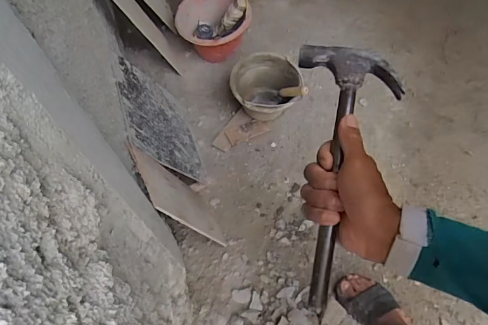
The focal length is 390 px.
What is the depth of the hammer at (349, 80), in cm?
44.1
